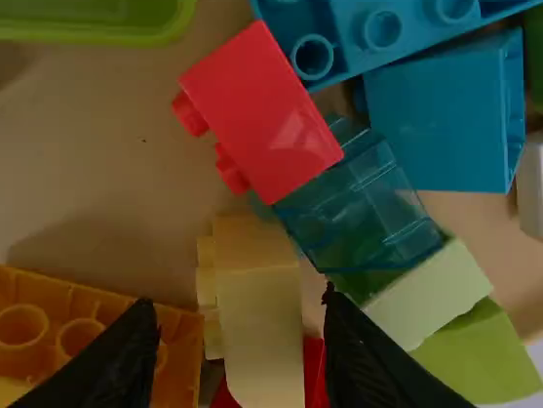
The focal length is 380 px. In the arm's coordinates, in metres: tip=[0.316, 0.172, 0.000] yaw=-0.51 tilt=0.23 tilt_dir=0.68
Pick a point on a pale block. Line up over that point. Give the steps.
Pale block: pixel (261, 330)
Where the gripper would land: (241, 315)
Error right in the picture ≈ 0.004 m
Error up in the picture ≈ 0.001 m
Picture right, in the arm's axes = (cos(yaw), sin(yaw)) = (cos(-0.51), sin(-0.51)) = (0.873, -0.488)
Picture up, in the arm's axes = (-sin(yaw), cos(yaw)) = (0.488, 0.873)
Move = error right · picture right + error up · picture up = 0.004 · (0.873, -0.488) + 0.001 · (0.488, 0.873) = (0.004, -0.001) m
Goal = tip + move = (0.316, 0.172) + (0.004, -0.001) = (0.320, 0.171) m
Distance to move = √(0.004² + (-0.001)²) = 0.004 m
Lined up already (within 0.02 m)? 0.004 < 0.02, so yes
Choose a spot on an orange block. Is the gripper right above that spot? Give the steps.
Orange block: pixel (47, 309)
Where the gripper would land: (241, 315)
Error right in the picture ≈ -0.055 m
Error up in the picture ≈ -0.007 m
Picture right, in the arm's axes = (cos(yaw), sin(yaw)) = (cos(-0.51), sin(-0.51)) = (0.873, -0.488)
Picture up, in the arm's axes = (-sin(yaw), cos(yaw)) = (0.488, 0.873)
Move = error right · picture right + error up · picture up = -0.055 · (0.873, -0.488) + (-0.007) · (0.488, 0.873) = (-0.051, 0.021) m
Goal = tip + move = (0.316, 0.172) + (-0.051, 0.021) = (0.265, 0.193) m
Distance to move = √((-0.051)² + 0.021²) = 0.055 m
Lined up (within 0.02 m)? 0.055 ≥ 0.02, so no
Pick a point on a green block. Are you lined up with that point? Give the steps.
Green block: pixel (426, 295)
Where the gripper would land: (241, 315)
Error right in the picture ≈ 0.044 m
Error up in the picture ≈ 0.007 m
Picture right, in the arm's axes = (cos(yaw), sin(yaw)) = (cos(-0.51), sin(-0.51)) = (0.873, -0.488)
Picture up, in the arm's axes = (-sin(yaw), cos(yaw)) = (0.488, 0.873)
Move = error right · picture right + error up · picture up = 0.044 · (0.873, -0.488) + 0.007 · (0.488, 0.873) = (0.042, -0.015) m
Goal = tip + move = (0.316, 0.172) + (0.042, -0.015) = (0.358, 0.157) m
Distance to move = √(0.042² + (-0.015)²) = 0.045 m
Lined up (within 0.02 m)? 0.045 ≥ 0.02, so no
